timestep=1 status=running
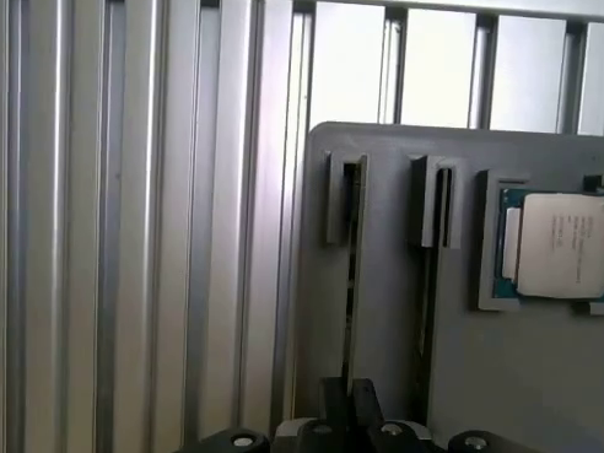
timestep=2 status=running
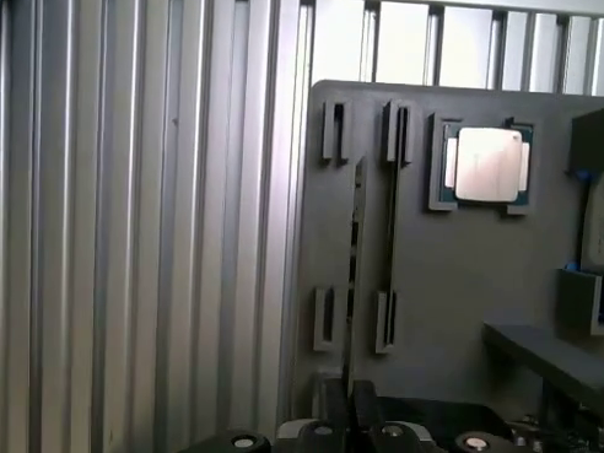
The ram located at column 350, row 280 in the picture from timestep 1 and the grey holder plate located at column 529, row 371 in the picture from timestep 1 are 3.6in apart.
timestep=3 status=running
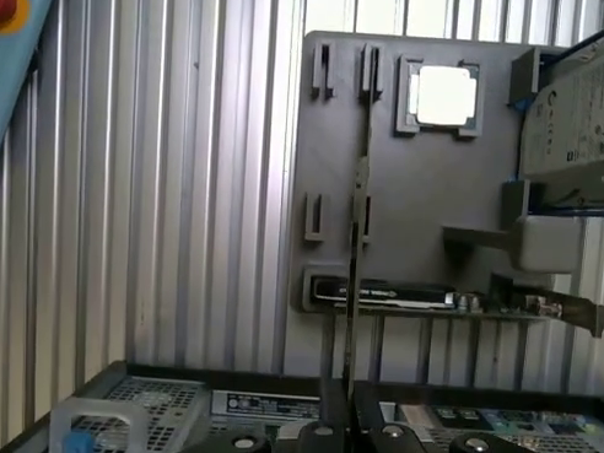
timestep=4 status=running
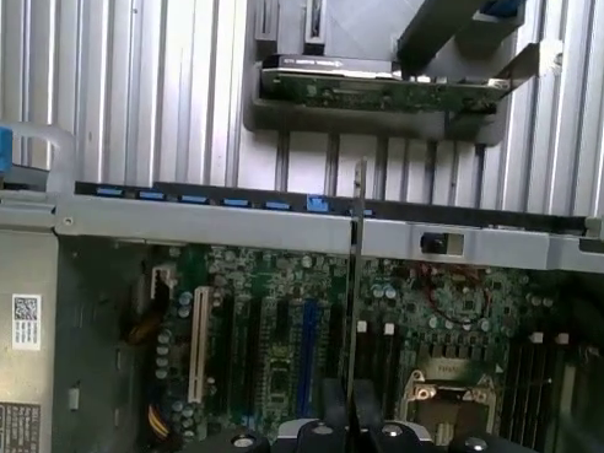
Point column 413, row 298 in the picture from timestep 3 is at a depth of 12.1in.
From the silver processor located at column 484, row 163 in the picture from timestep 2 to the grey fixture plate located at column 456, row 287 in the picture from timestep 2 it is 3.0in.
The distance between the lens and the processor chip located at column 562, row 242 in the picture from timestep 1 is 7.7in.
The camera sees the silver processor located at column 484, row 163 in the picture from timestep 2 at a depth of 11.3in.
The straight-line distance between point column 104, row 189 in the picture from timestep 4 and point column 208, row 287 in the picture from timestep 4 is 4.3in.
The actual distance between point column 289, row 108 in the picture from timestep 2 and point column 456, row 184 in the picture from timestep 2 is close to 4.4in.
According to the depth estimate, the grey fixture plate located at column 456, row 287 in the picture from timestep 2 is 11.8in from the camera.
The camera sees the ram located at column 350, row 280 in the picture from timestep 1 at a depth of 8.0in.
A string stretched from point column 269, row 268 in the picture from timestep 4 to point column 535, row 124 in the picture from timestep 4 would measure 9.6in.
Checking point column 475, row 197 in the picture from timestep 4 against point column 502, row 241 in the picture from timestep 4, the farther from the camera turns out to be point column 475, row 197 in the picture from timestep 4.
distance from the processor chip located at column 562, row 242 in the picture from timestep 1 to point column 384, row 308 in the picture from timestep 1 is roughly 3.1in
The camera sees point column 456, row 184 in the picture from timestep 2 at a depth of 11.3in.
